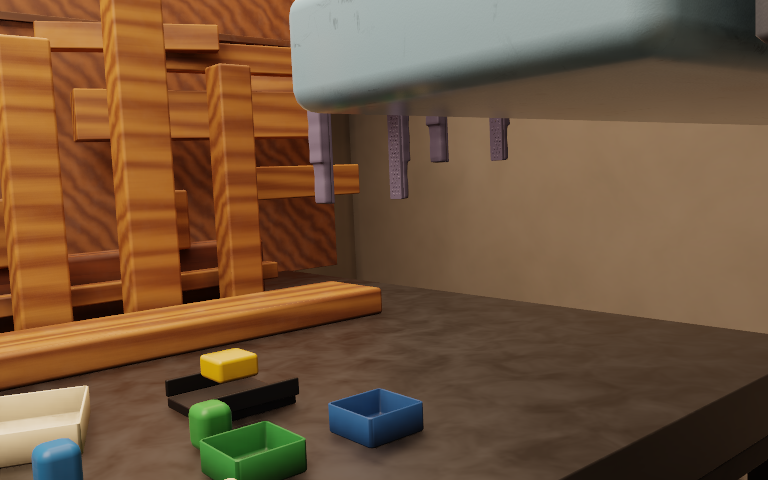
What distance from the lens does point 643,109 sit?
36.4 cm

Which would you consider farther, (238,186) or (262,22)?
(262,22)

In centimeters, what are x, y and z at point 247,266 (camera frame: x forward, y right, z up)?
(139.8, -26.7, -5.2)

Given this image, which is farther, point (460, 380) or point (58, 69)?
point (58, 69)

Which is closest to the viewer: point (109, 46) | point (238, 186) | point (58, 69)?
point (109, 46)

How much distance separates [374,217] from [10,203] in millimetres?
2467

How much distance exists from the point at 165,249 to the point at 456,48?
1.122 meters

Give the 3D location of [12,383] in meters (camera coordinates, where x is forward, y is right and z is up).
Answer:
(0.923, -0.480, -0.185)

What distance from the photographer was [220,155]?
4.490 feet

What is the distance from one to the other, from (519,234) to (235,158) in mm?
1696

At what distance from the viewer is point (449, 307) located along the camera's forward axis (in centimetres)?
136.2

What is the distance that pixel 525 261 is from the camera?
9.309 ft

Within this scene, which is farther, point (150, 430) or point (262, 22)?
point (262, 22)

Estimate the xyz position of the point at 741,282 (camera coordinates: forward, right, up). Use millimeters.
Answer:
(2202, 1101, -131)

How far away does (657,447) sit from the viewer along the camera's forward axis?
0.687 meters

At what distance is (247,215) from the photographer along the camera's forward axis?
1.394m

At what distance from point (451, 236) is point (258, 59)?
1.520 meters

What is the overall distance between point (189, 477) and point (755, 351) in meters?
0.744

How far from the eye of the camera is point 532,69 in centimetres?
21.1

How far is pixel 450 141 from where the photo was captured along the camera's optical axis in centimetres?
309.0

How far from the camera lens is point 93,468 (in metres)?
0.655

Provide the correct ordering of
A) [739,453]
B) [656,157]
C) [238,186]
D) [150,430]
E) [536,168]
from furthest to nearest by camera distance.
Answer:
[536,168] → [656,157] → [238,186] → [739,453] → [150,430]

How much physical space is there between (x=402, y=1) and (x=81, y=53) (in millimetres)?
1793
